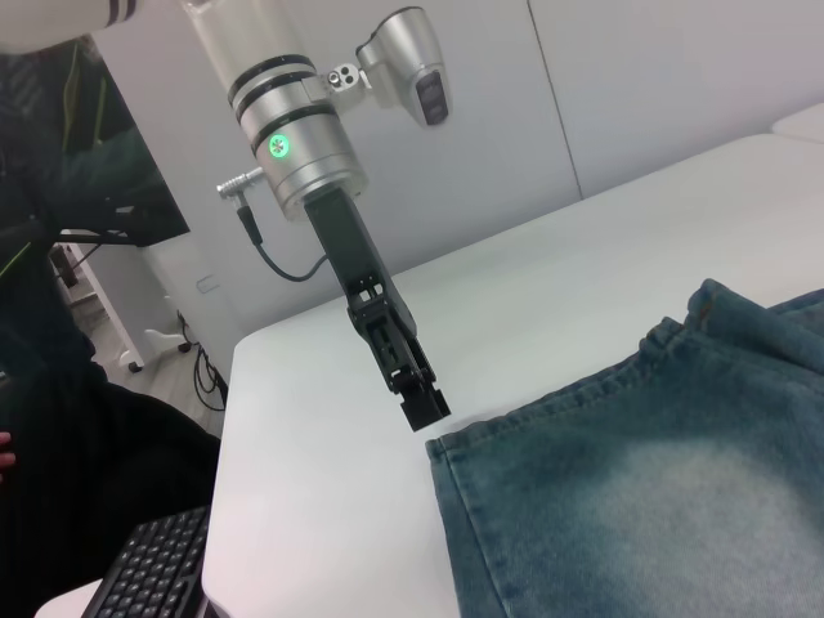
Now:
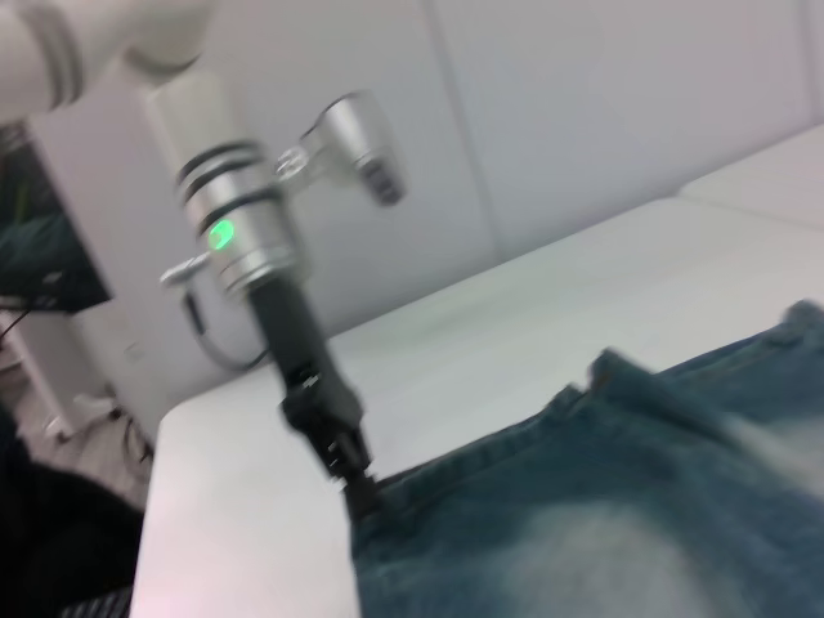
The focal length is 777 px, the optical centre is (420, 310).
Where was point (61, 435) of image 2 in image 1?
[133, 365]
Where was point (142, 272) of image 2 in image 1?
[217, 198]
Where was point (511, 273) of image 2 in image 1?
[594, 205]
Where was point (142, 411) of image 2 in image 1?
[212, 343]
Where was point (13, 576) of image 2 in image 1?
[92, 495]
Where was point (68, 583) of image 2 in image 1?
[145, 504]
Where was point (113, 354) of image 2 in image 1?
[185, 286]
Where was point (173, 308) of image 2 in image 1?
[247, 236]
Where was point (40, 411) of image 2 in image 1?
[113, 341]
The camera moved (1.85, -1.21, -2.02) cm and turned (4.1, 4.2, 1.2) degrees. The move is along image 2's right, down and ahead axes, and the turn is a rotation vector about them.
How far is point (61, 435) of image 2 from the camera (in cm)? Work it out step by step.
In image 1: (133, 365)
Lens distortion: small
With the camera's turn undone = (133, 365) rotated by (-4.1, -4.2, -1.2) degrees = (66, 431)
Shift in x = 66 - 61 = 5 px, too small to triangulate
Depth ≈ 307.6 cm
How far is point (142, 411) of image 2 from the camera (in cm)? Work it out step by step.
In image 1: (212, 343)
Lens distortion: small
With the camera's turn undone = (212, 343) rotated by (-4.1, -4.2, -1.2) degrees = (150, 405)
Shift in x = 150 - 142 = 8 px, too small to triangulate
Depth ≈ 162.7 cm
